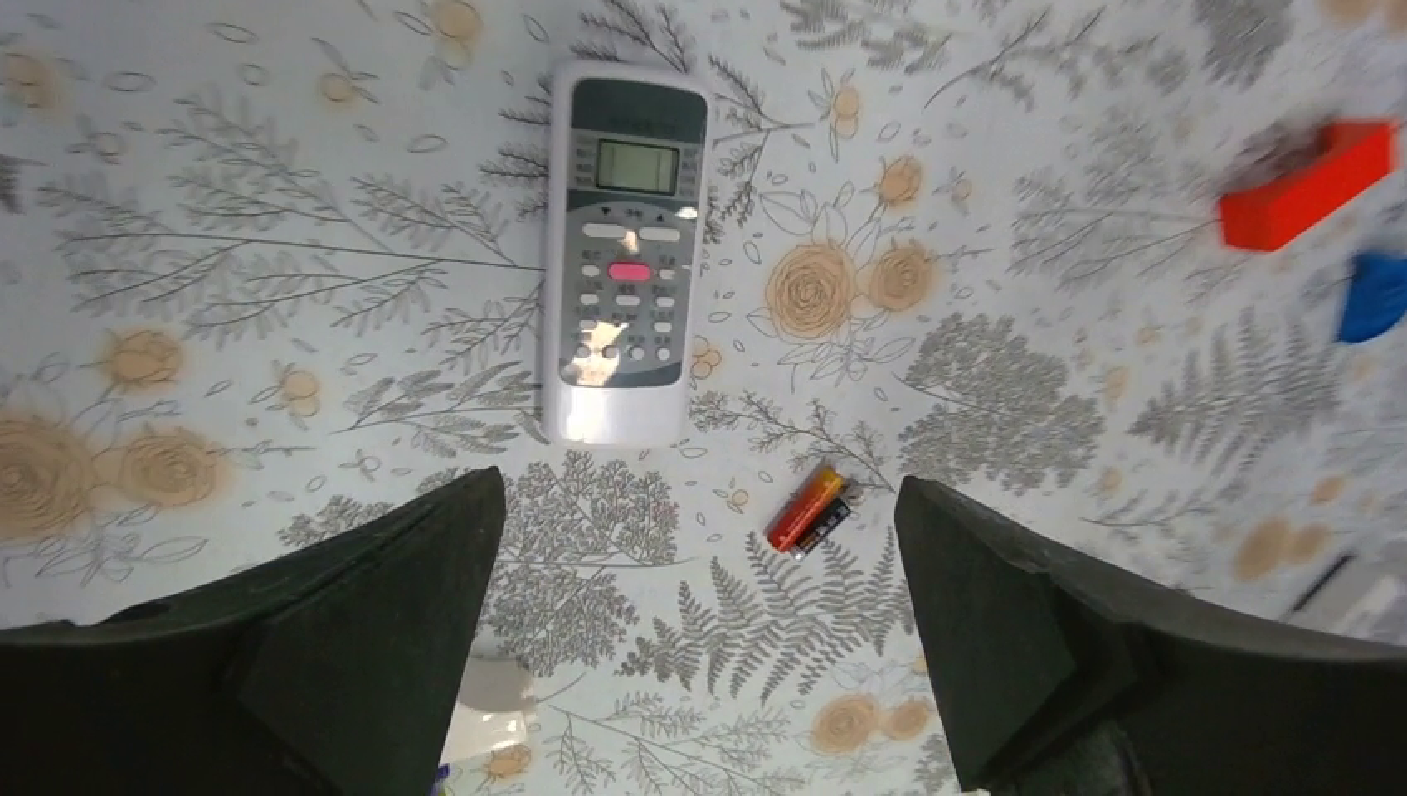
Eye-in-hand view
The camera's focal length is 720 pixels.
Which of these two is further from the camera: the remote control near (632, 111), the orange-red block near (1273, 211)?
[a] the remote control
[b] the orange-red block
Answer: [b] the orange-red block
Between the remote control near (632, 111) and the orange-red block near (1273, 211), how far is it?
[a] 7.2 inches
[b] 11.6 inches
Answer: [b] 11.6 inches
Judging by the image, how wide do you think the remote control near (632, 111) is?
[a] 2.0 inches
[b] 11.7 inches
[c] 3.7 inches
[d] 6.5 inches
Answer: [a] 2.0 inches
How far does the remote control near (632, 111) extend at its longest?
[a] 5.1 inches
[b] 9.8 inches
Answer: [a] 5.1 inches
